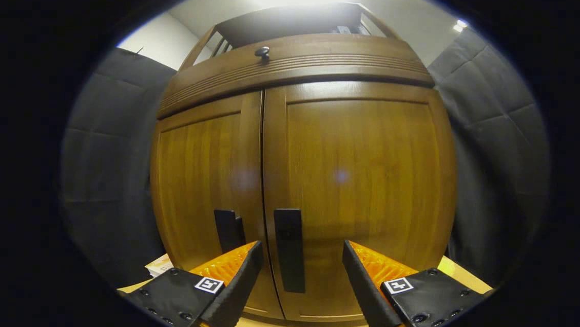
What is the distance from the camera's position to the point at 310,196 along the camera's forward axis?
0.196m

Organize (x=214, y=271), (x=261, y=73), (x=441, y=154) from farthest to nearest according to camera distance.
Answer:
(x=261, y=73) > (x=441, y=154) > (x=214, y=271)

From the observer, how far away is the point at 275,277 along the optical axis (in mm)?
195

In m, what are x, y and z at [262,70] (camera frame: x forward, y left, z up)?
(0.233, 0.050, 0.178)

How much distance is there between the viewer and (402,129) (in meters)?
0.173

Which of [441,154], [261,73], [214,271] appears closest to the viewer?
[214,271]

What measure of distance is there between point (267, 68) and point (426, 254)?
1.365 ft

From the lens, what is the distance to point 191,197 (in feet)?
0.801

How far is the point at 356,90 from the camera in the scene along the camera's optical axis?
19.4 cm

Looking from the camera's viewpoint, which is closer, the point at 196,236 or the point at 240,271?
the point at 240,271

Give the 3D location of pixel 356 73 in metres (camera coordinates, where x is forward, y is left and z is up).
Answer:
(0.195, -0.094, 0.153)

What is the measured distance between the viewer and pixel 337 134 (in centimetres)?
19.5

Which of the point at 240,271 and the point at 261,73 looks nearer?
the point at 240,271

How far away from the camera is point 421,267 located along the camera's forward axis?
13.9cm

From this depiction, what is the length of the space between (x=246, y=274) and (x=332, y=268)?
142mm

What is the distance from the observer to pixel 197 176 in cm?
24.3

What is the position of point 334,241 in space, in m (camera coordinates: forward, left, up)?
(0.181, -0.055, -0.112)

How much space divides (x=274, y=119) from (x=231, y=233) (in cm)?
18.4

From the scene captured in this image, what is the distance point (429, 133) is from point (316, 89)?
0.172 meters

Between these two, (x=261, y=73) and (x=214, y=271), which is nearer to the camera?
(x=214, y=271)

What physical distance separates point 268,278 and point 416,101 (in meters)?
0.377

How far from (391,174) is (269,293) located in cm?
28.3

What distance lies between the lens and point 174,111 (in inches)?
10.91
